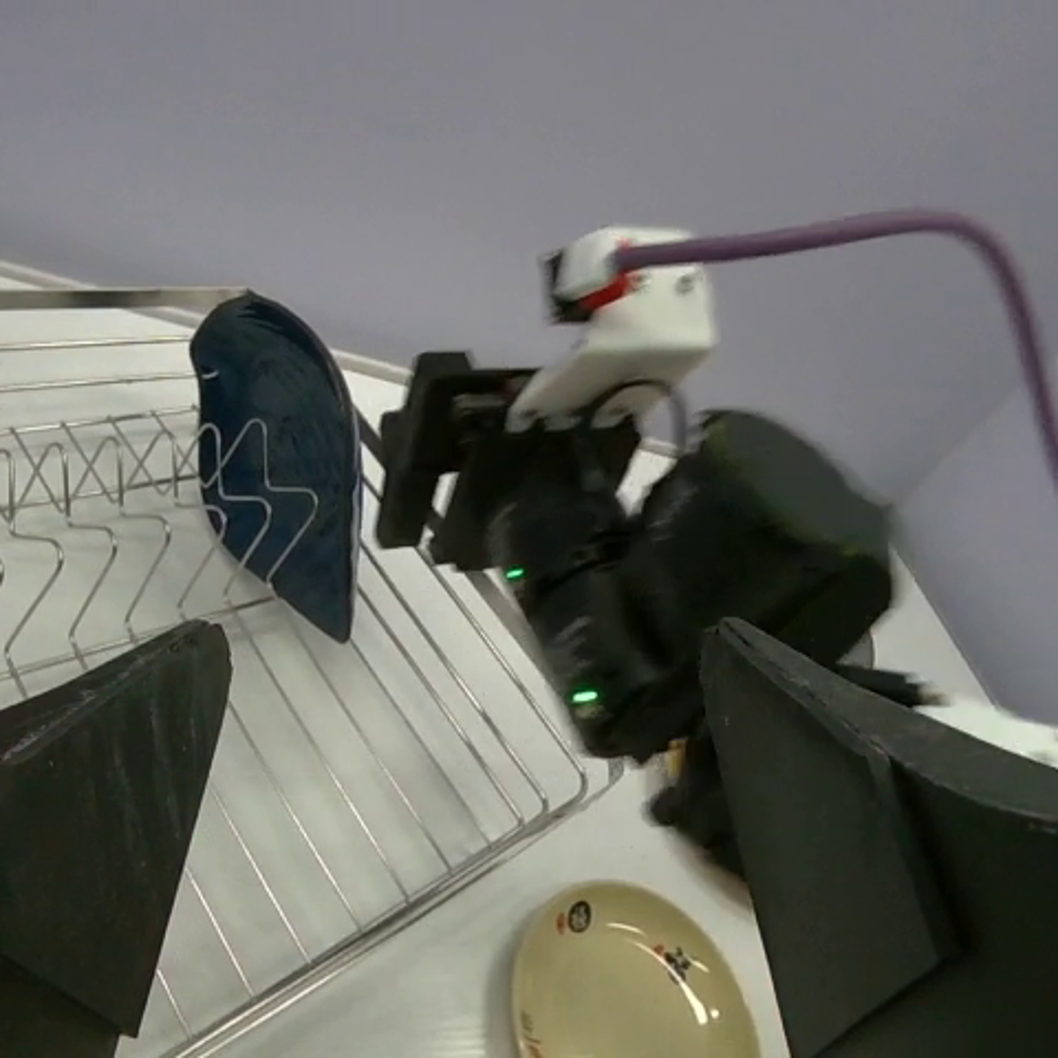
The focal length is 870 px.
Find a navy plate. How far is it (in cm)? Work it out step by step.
Position in the image: (263, 369)
Opposite edges: (268, 301), (290, 602)
Size in pixels = sqrt((290 - 268)^2 + (602 - 301)^2) = 302 px
Real size ≈ 17.5 cm
Depth = focal length * real size / size in pixels = 870 * 17.5 / 302 = 50.4 cm
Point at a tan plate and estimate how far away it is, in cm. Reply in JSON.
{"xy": [616, 975], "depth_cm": 47.5}
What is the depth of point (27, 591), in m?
0.48
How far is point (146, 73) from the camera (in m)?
0.59
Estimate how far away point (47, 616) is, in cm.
47.1
